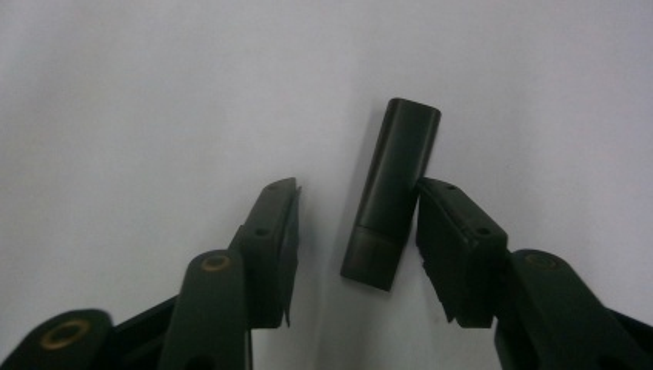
The real-world length of the small black bar comes to approximately 6 cm.
In camera coordinates, the small black bar has a depth of 11 cm.
